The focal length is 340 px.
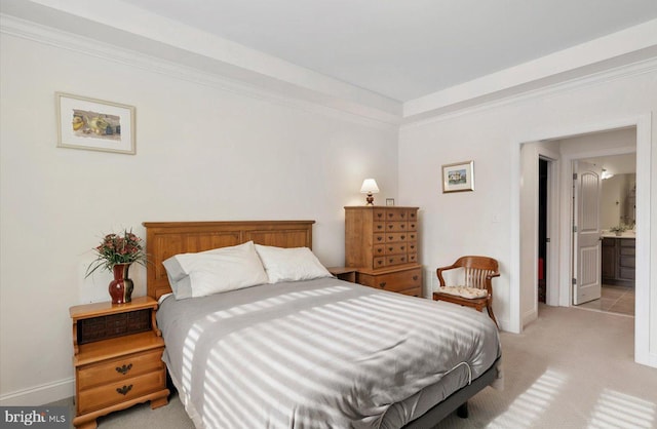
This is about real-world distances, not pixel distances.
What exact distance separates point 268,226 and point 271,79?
141 cm

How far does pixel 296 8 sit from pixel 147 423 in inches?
115

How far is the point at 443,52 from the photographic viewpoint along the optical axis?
3.06m

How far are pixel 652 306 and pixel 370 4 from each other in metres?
3.34

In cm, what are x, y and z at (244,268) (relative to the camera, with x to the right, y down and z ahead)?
(-68, 44, 276)

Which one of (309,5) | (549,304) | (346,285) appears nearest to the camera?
(309,5)

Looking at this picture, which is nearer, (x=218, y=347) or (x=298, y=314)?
(x=218, y=347)

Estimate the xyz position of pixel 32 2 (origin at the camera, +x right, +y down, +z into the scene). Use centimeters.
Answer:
(-179, -128, 205)

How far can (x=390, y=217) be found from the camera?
3990 millimetres

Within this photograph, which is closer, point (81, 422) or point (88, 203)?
point (81, 422)

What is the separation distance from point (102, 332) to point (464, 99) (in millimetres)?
3978

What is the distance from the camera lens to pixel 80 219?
2.48 metres

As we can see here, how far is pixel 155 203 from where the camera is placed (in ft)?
9.23

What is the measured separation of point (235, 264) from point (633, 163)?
24.6ft

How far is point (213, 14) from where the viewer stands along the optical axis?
249 cm

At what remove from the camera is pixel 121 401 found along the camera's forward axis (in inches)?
84.9

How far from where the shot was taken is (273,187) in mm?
3570

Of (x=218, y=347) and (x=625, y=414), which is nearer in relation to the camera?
(x=218, y=347)

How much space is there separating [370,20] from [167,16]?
59.1 inches

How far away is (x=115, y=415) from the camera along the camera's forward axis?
2.21 metres

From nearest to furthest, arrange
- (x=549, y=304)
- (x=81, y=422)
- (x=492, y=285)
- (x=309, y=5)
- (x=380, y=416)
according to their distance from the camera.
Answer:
(x=380, y=416)
(x=81, y=422)
(x=309, y=5)
(x=492, y=285)
(x=549, y=304)

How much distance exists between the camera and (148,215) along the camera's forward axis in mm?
2771

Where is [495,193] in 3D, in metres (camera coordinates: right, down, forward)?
(1.89, -0.24, 3.85)
